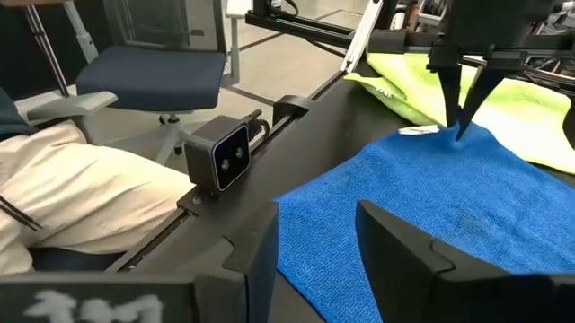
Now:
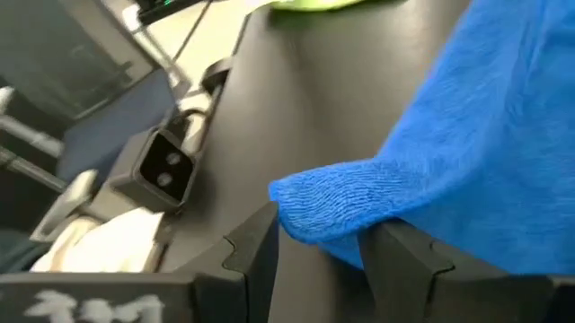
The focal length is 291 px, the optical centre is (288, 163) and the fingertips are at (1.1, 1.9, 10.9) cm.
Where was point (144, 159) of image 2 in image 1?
[225, 140]
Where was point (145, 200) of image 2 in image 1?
[197, 169]
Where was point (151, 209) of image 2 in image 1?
[191, 178]
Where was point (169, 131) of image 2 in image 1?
[246, 128]
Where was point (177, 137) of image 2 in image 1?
[248, 136]
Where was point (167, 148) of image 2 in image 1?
[242, 142]
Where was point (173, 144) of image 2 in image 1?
[247, 141]
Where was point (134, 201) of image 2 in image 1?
[187, 166]
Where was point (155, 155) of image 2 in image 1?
[232, 142]
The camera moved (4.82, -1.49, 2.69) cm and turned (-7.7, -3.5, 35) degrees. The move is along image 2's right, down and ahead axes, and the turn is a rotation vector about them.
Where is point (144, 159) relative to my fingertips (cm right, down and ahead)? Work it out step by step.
Match in image 1: (225, 140)
Lens distortion: small
Without the rotation = (225, 140) rotated by (7.7, 3.5, -35) degrees = (228, 138)
Disparity in x = 228 - 144 = 84 px
Pixels from centre = 228 - 288 = -60 px
Depth = (focal length · move right - pixels from centre · move ahead) / disparity = (291 · 4.82 - (-60) · 2.69) / 84 = (1402.62 - (-161.4)) / 84 = 1564.02 / 84 = 18.6 cm
Right of the camera = (x - centre x) · depth / focal length = (144 - 288) · 18.6 / 291 = -9.2 cm
Down from the camera = (y - centre y) · depth / focal length = (159 - 163) · 18.6 / 291 = -0.3 cm
Offset = (right, down, depth) - fingertips = (-9.2, -0.3, 18.6) - (1.1, 1.9, 10.9) = (-10.3, -2.2, 7.7) cm
Between the fingers? no
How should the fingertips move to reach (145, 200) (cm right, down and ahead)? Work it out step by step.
Match in image 1: (197, 169)
Lens distortion: small
Without the rotation = (197, 169) rotated by (7.7, 3.5, -35) degrees = (224, 177)
Disparity in x = 224 - 145 = 79 px
Pixels from centre = 224 - 288 = -64 px
Depth = (focal length · move right - pixels from centre · move ahead) / disparity = (291 · 4.82 - (-64) · 2.69) / 79 = (1402.62 - (-172.16)) / 79 = 1574.78 / 79 = 19.9 cm
Right of the camera = (x - centre x) · depth / focal length = (145 - 288) · 19.9 / 291 = -9.8 cm
Down from the camera = (y - centre y) · depth / focal length = (200 - 163) · 19.9 / 291 = 2.5 cm
Offset = (right, down, depth) - fingertips = (-9.8, 2.5, 19.9) - (1.1, 1.9, 10.9) = (-10.9, 0.6, 9.0) cm
Between the fingers? no
